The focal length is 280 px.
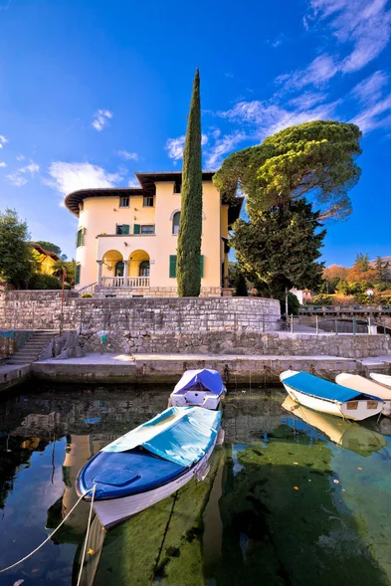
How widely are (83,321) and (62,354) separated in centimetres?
268

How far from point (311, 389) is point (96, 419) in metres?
6.89

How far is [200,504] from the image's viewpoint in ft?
15.2

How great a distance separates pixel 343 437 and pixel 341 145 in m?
15.9

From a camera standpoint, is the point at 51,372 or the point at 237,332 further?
the point at 237,332

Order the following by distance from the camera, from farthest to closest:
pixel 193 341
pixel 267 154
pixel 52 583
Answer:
pixel 267 154
pixel 193 341
pixel 52 583

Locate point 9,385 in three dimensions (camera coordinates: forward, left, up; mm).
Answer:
(10436, 7058, -3504)

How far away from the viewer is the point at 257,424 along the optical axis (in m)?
8.20

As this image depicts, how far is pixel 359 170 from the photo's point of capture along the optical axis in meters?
17.6

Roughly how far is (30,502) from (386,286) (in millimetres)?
53639

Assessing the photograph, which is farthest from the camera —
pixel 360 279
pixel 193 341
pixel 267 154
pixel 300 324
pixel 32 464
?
pixel 360 279

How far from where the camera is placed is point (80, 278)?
22.8m

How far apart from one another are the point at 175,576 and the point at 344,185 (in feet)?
66.3

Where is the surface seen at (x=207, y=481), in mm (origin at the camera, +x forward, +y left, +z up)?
(5320, -230, -3630)

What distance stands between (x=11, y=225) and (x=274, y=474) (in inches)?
857

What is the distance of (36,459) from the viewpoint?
6047 mm

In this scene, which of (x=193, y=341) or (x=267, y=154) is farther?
(x=267, y=154)

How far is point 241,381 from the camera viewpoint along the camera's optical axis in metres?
12.1

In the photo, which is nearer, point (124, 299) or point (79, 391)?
point (79, 391)

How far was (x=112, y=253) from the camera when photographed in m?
22.4

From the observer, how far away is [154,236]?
2164 centimetres

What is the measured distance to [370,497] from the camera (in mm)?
4845

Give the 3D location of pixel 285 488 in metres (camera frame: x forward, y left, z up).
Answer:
(5.08, -1.65, -3.59)
